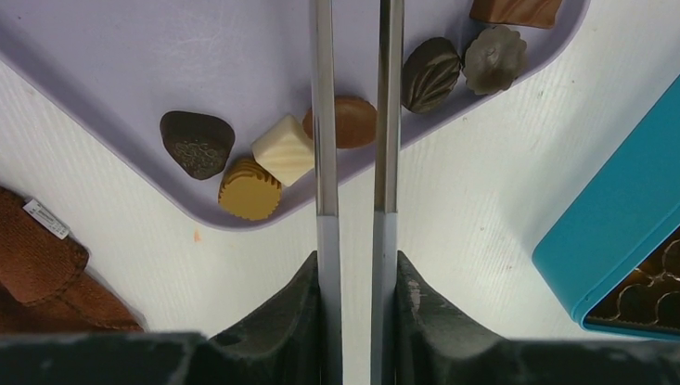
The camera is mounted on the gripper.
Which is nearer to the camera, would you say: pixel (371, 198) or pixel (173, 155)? pixel (173, 155)
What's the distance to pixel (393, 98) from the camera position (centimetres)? 10.5
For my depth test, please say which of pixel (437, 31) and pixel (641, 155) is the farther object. pixel (641, 155)
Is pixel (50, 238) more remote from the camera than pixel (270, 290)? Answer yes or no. no
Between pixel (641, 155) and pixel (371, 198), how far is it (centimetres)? 16.3
